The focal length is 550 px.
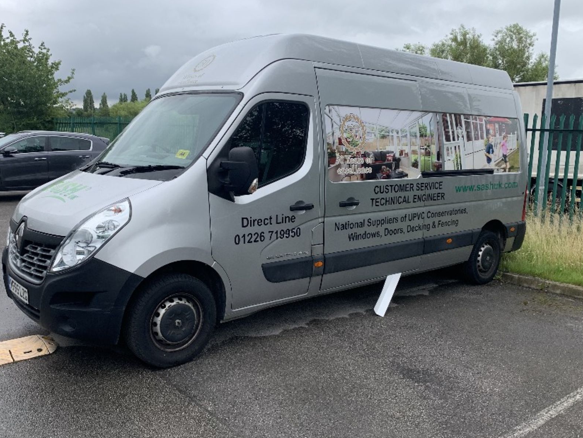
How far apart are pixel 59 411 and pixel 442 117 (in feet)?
14.9

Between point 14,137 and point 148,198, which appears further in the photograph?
point 14,137

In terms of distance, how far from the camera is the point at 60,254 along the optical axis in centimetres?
375

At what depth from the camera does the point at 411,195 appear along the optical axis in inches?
219

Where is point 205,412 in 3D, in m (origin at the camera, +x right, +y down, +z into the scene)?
(-0.55, 1.24, 3.53)

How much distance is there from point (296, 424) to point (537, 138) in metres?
11.6

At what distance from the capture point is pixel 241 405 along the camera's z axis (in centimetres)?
364

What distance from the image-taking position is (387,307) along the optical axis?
5.63 m

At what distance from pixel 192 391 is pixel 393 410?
1.37 metres

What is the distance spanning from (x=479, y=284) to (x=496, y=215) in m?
0.87

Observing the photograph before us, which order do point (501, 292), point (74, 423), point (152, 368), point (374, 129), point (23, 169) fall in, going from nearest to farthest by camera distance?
point (74, 423) < point (152, 368) < point (374, 129) < point (501, 292) < point (23, 169)

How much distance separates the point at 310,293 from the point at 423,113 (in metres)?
2.26

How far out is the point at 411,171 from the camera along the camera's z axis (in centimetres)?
552

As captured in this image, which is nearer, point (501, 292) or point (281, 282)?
point (281, 282)

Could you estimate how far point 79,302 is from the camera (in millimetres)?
3767

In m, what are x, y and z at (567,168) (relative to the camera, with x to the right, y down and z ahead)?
(4.28, -0.78, 8.54)

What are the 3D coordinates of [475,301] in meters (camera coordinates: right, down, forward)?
(2.04, 0.91, 6.12)

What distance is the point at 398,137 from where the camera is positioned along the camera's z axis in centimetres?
542

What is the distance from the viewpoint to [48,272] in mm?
3751

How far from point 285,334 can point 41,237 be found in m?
2.18

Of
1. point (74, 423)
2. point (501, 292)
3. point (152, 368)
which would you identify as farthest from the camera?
point (501, 292)

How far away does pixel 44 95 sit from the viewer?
24.2 metres
